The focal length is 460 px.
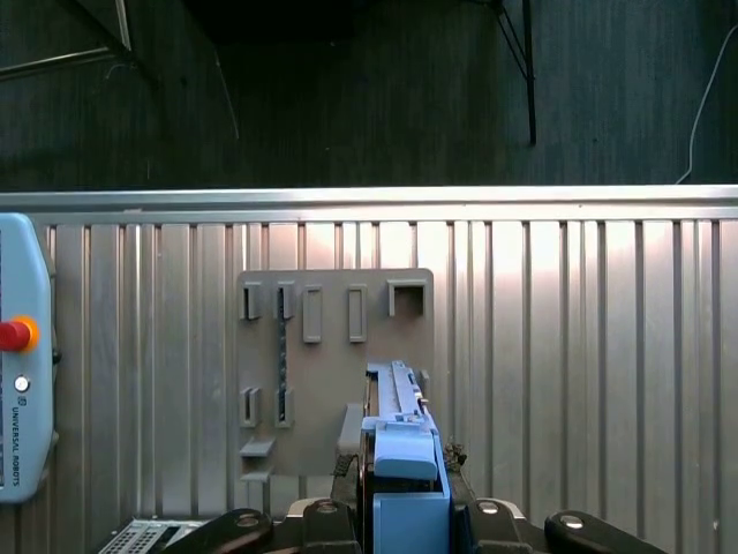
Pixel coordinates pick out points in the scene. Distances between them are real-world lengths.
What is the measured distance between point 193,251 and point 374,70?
0.98 m

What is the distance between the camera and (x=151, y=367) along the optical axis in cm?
49.2

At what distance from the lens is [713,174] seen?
1253mm

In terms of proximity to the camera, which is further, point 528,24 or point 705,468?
point 528,24

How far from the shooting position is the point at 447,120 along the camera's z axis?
1266mm

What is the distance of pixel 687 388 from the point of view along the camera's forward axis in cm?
47.5

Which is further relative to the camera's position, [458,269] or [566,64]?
[566,64]

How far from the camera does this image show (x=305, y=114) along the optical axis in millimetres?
1284

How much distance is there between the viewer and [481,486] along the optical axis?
0.48m

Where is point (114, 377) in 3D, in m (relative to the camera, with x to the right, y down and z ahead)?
(-0.277, 0.104, 0.493)

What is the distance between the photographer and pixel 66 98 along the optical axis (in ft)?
4.30

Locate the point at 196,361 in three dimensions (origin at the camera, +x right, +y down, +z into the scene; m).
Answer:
(-0.186, 0.086, 0.490)

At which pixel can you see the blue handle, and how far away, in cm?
(405, 455), 12.7 cm

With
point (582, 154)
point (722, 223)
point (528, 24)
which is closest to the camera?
point (722, 223)

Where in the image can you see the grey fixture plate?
(334, 346)

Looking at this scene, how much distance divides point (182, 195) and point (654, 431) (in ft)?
1.84

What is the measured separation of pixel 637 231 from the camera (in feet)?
1.57

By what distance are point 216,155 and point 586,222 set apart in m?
1.09

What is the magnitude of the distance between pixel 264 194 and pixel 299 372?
0.19 meters
